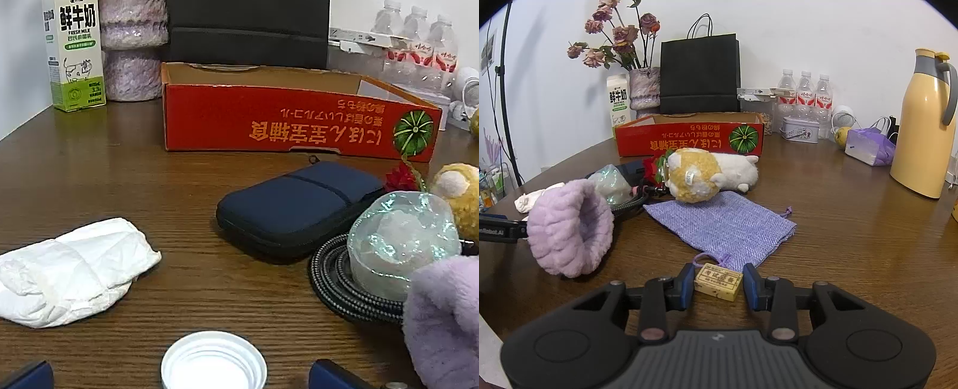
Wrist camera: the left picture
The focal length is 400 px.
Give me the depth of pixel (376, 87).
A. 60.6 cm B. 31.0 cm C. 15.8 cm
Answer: A.
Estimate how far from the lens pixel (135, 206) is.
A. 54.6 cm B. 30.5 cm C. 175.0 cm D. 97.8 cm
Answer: B.
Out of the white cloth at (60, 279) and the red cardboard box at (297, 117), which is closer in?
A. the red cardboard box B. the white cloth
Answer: B.
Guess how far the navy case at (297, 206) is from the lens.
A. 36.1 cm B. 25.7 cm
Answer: B.
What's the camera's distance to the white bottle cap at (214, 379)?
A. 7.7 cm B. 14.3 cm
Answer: B.
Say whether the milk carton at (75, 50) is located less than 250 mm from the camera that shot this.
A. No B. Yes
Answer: A.
